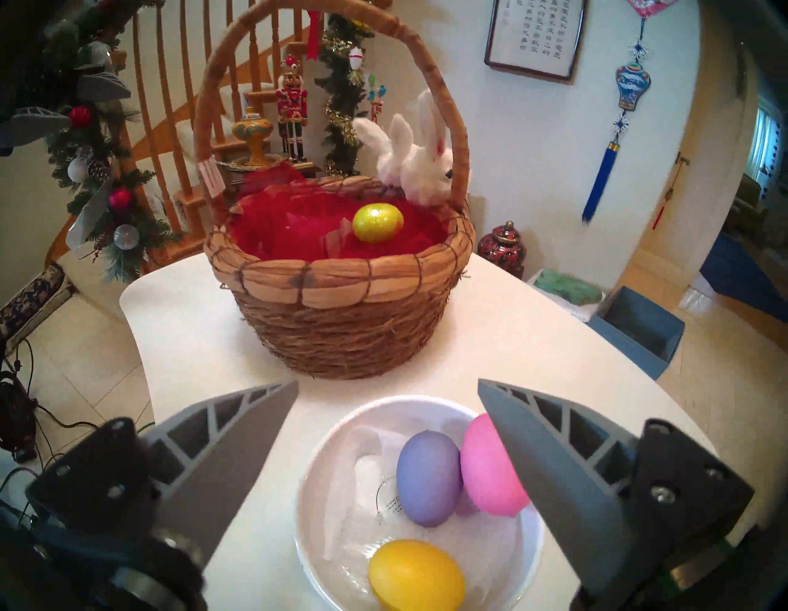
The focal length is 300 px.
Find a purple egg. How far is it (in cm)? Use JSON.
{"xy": [429, 477], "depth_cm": 16.2}
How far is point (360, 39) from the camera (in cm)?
95.9
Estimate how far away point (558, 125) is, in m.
1.101
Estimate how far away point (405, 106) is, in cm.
124.9
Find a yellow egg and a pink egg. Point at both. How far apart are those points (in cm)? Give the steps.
Yellow egg: pixel (415, 573), depth ≈ 12.4 cm
Pink egg: pixel (482, 465), depth ≈ 14.9 cm
Offset in the image plane ≈ 5.7 cm
Depth offset = 14.9 − 12.4 = 2.5 cm
Distance = √(offset in the image plane² + depth offset²) = √(5.7² + 2.5²) = 6.2 cm
